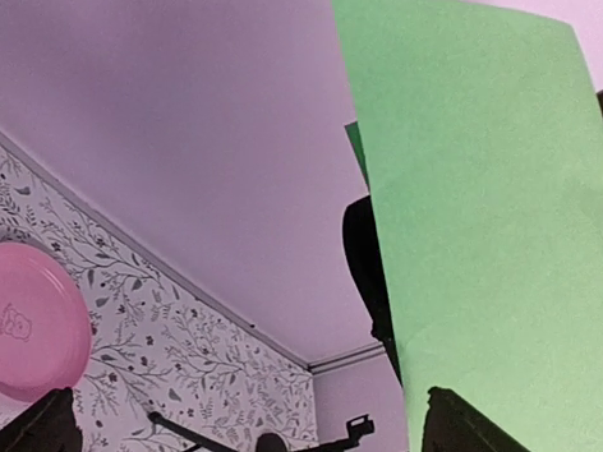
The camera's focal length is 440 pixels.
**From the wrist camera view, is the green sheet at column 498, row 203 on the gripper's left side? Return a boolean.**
false

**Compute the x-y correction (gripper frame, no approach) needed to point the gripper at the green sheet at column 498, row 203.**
right: 8.0 centimetres / up: 3.2 centimetres

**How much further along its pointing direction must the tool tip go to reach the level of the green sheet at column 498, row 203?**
5.0 centimetres

